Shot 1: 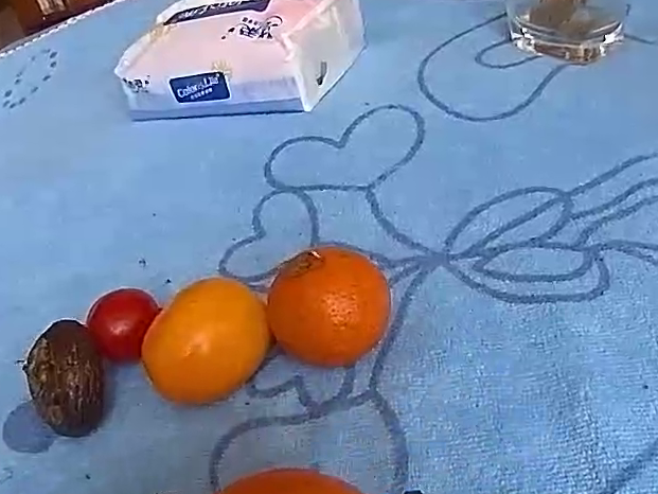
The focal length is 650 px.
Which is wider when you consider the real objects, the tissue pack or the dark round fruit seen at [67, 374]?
The tissue pack.
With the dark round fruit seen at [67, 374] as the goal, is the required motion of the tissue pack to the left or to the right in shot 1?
Left.
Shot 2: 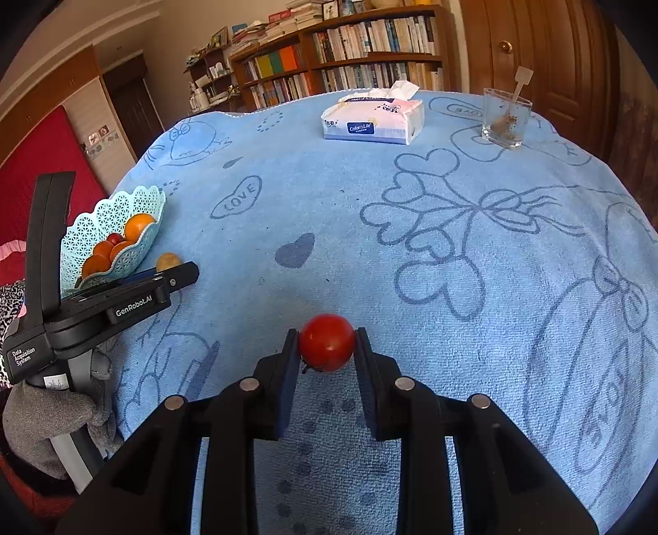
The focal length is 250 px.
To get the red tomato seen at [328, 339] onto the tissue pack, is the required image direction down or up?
Up.
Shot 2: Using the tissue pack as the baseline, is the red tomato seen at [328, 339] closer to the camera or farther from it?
Closer.
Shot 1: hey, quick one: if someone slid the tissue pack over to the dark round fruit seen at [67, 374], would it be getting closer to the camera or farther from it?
Closer.
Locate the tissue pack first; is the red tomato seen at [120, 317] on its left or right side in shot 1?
Left.
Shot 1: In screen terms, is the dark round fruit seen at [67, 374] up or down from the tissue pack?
Down.
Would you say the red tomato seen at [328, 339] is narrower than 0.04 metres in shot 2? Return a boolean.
True
